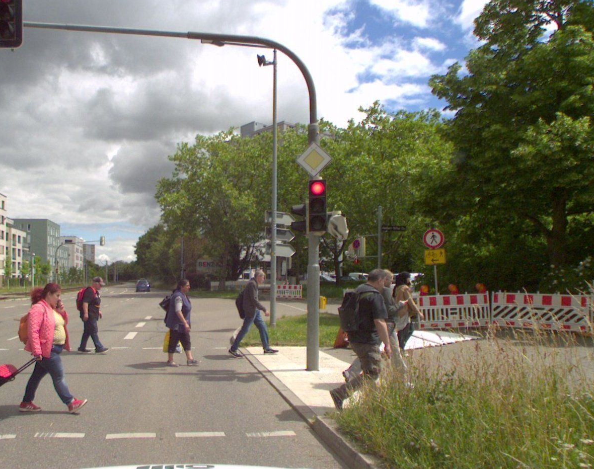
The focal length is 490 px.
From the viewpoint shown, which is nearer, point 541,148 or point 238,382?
point 238,382

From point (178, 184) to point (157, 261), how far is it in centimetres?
2802

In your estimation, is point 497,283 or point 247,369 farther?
point 497,283

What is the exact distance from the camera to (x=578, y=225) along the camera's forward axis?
60.4ft

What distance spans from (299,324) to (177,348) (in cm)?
701

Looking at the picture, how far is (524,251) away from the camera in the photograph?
729 inches

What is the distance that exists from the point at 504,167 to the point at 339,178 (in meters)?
25.2

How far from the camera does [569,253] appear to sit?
17.9 metres

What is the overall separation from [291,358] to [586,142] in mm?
9747

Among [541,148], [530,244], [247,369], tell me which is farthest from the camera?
[530,244]

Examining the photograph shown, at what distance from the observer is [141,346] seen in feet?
34.6

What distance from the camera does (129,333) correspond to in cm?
1284

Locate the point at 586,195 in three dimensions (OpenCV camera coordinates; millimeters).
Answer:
(6818, -851, 14632)

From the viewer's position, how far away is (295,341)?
11.3 m

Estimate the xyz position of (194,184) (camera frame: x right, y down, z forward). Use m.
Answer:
(-9.77, -4.65, 44.96)

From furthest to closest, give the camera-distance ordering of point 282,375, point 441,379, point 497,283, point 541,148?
1. point 497,283
2. point 541,148
3. point 282,375
4. point 441,379

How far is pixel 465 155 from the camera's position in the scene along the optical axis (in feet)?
59.8

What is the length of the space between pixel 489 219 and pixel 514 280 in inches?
95.3

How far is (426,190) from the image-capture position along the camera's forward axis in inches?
691

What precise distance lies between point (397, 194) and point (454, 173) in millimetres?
17497

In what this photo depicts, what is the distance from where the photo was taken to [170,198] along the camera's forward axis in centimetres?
4089

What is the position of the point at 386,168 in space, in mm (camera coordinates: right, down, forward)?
(5160, -4065, 34461)

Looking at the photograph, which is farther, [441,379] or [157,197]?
[157,197]
